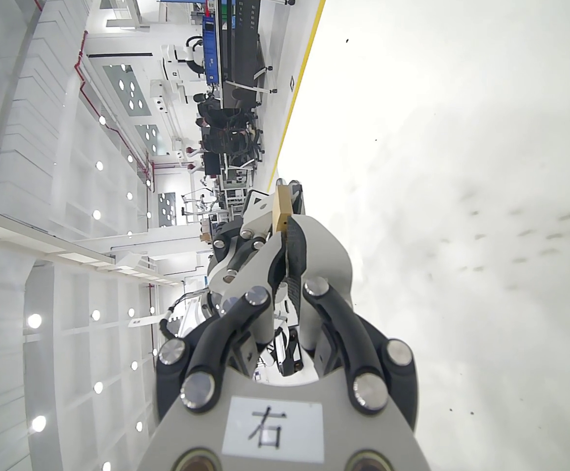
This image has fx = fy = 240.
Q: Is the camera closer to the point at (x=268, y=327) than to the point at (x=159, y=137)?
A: yes
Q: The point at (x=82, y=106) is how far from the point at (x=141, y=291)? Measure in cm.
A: 405.9
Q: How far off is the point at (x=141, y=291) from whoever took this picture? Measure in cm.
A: 550.1
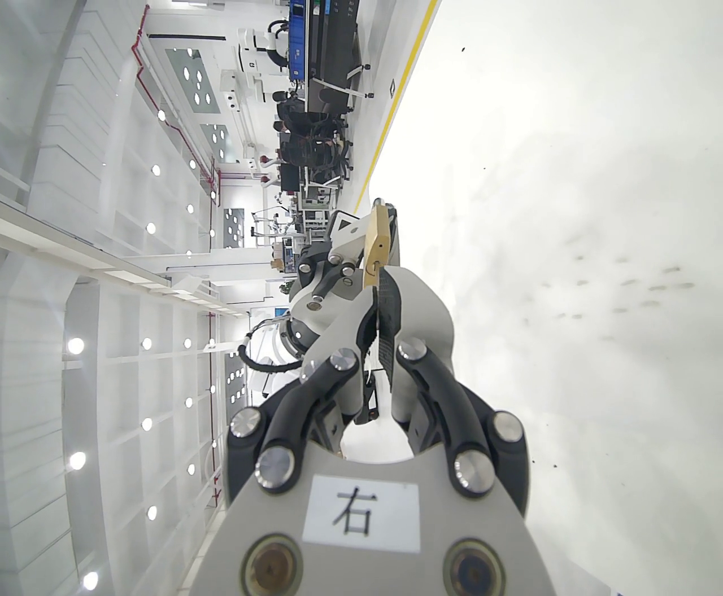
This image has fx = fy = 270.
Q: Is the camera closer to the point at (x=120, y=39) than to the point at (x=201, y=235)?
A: yes
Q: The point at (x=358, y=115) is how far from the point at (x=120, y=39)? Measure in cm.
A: 315.2
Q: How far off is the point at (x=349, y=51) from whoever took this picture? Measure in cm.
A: 252.3
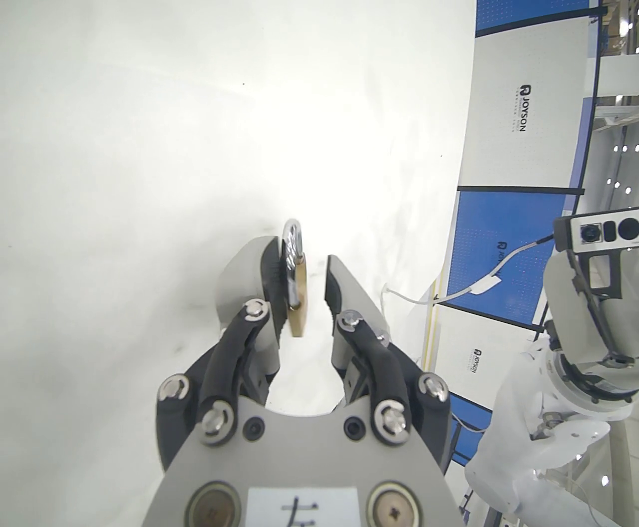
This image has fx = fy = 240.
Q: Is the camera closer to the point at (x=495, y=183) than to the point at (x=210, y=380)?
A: no
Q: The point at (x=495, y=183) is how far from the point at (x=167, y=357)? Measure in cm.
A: 274.9
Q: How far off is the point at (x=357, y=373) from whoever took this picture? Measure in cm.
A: 8.0
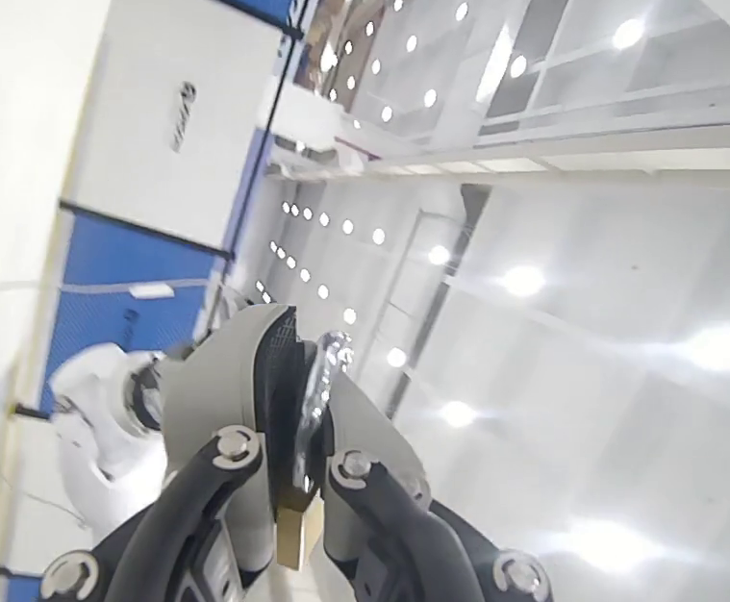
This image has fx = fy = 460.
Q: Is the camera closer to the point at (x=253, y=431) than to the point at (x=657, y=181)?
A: yes
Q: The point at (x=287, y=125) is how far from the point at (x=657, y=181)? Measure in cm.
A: 445.2
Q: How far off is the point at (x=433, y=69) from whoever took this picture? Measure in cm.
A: 660.1
